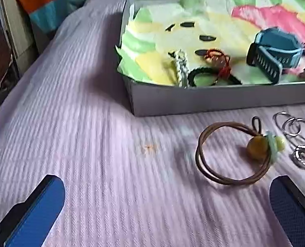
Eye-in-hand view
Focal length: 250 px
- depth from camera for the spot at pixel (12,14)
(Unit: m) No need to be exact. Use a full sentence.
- Measured from the camera, the spot at pixel (12,14) is 1.10m away.
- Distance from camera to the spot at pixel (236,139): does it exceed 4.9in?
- yes
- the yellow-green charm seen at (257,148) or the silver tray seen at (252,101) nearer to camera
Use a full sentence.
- Of the yellow-green charm seen at (257,148) and the silver tray seen at (252,101), the shallower in depth is the yellow-green charm.
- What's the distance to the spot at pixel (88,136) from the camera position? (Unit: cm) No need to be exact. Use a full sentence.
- In camera coordinates, the spot at pixel (88,136) has a depth of 17cm.
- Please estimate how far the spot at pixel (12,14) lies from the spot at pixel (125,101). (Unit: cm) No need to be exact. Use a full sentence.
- The distance from the spot at pixel (12,14) to the spot at pixel (125,101) is 130cm.
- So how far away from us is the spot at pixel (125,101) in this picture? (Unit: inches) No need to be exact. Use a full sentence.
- The camera is separated from the spot at pixel (125,101) by 8in.
